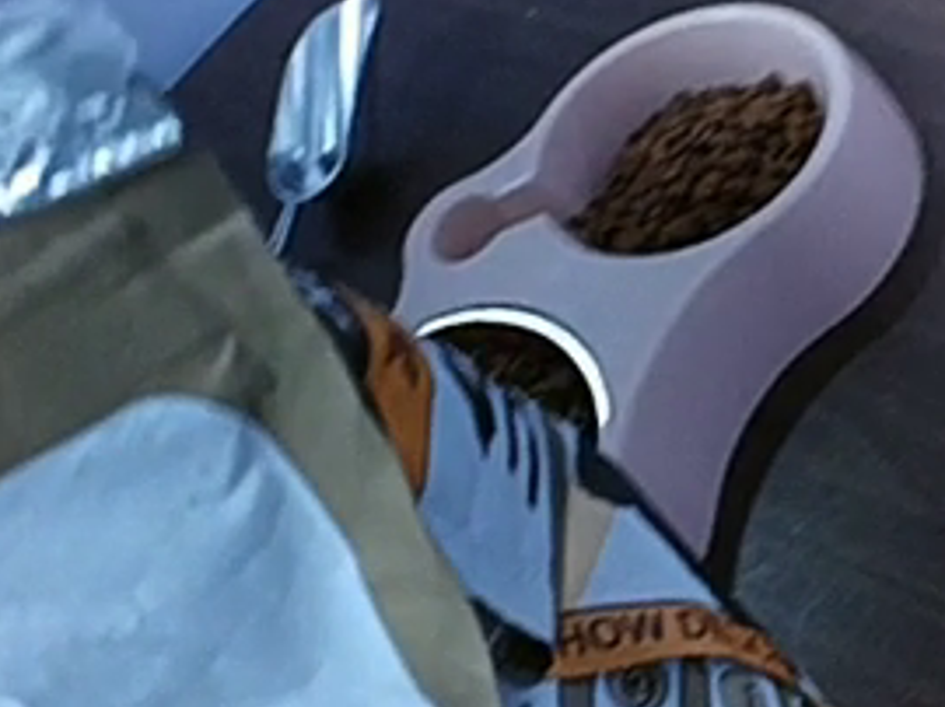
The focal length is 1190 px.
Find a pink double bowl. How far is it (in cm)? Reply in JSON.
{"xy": [677, 341], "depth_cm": 39.9}
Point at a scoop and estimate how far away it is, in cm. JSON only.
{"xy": [320, 89], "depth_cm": 59.2}
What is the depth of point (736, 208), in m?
0.429
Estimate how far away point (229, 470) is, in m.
0.152
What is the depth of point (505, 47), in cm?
62.7
